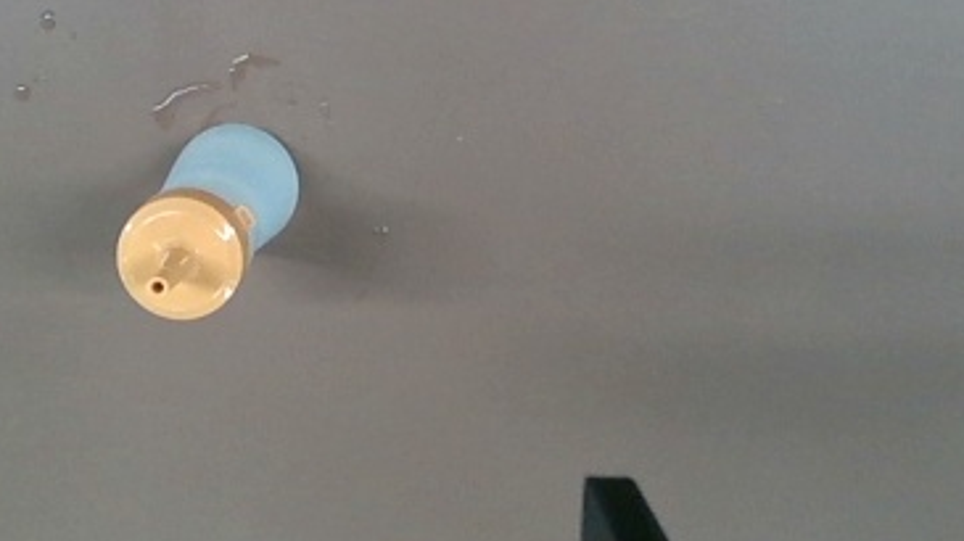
Compared with the jaws, the bottle at (225, 201) is off to the left.
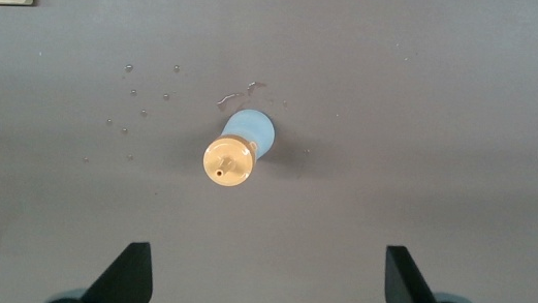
Compared with the jaws, the bottle at (246, 140) is off to the left.
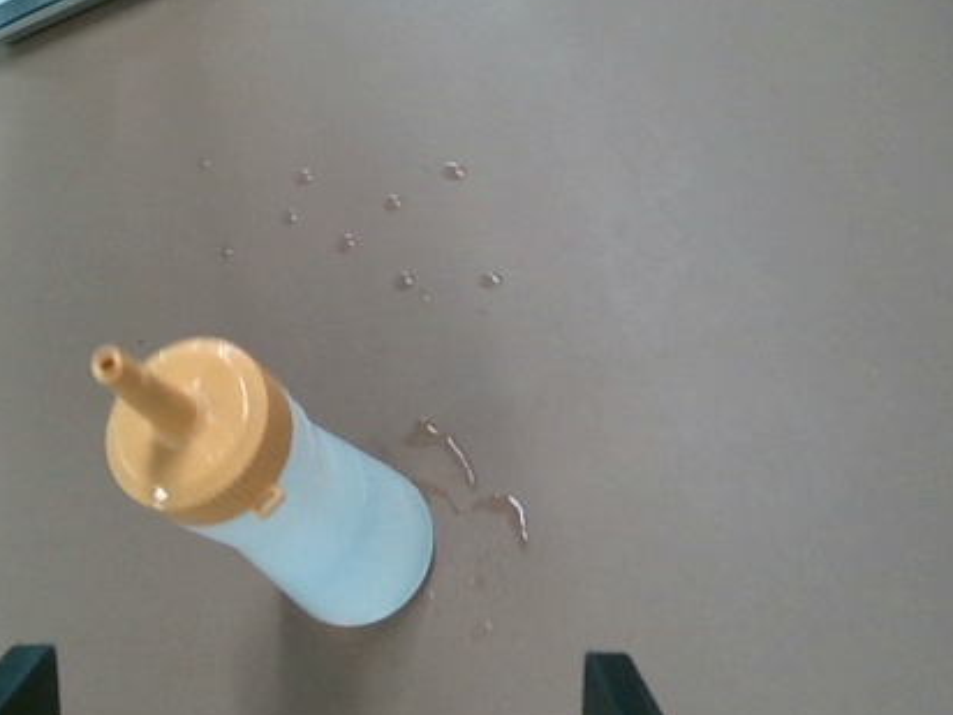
Compared with the jaws, the bottle is off to the left.
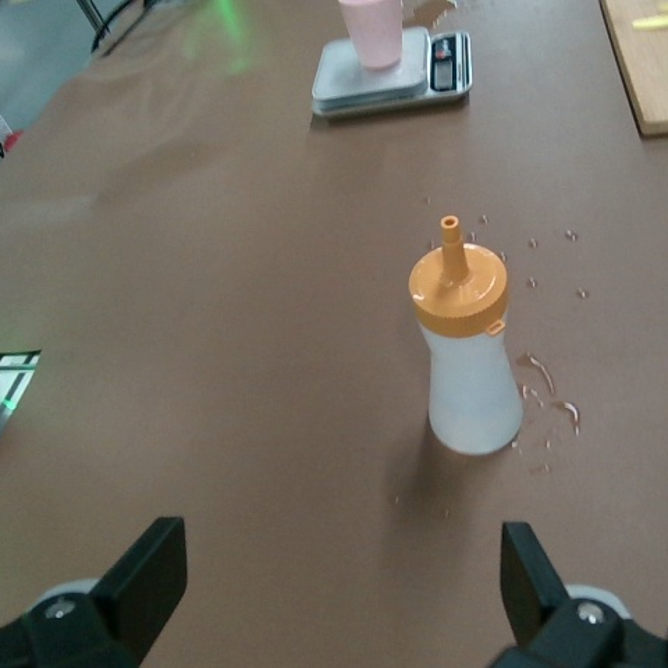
Compared with the jaws, the bottle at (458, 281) is off to the right.
